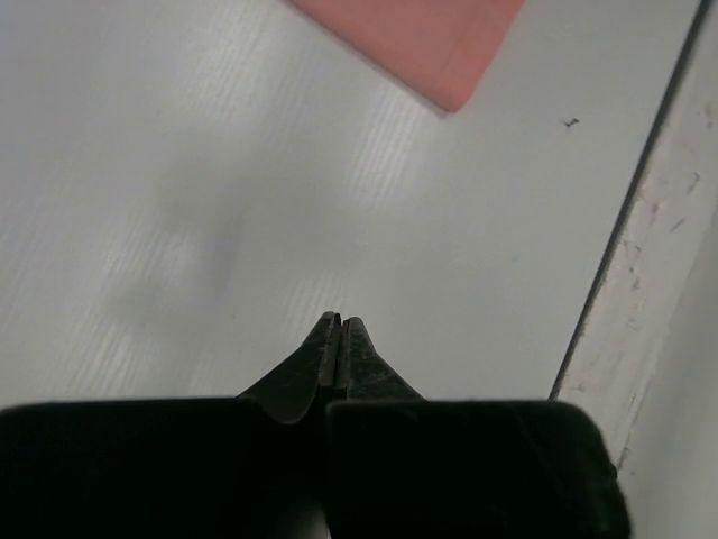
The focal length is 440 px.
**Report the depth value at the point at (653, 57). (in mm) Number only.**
330

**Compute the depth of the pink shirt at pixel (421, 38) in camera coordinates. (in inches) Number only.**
10.4

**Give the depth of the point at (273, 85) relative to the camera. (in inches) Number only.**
9.5

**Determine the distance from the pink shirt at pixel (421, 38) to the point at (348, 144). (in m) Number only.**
0.079

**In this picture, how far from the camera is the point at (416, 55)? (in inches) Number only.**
10.4

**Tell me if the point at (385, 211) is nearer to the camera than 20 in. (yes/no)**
Yes

